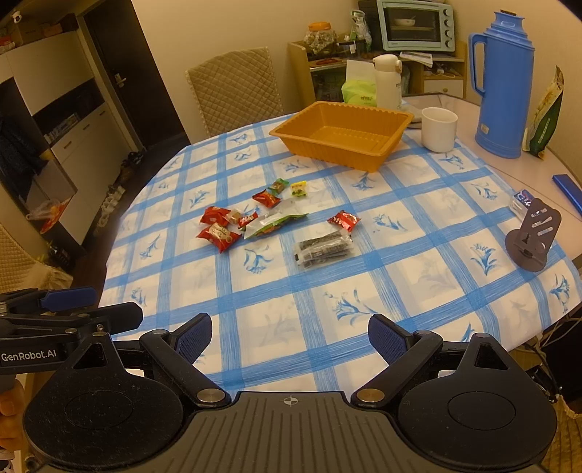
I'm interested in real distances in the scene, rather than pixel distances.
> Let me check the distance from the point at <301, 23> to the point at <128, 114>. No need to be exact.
about 2583 millimetres
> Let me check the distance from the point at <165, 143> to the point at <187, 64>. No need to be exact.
about 2014 millimetres
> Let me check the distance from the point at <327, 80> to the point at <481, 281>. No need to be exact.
about 1463 millimetres
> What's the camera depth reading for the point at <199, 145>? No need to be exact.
about 777 millimetres
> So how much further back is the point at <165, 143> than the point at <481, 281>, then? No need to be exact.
about 2609 millimetres
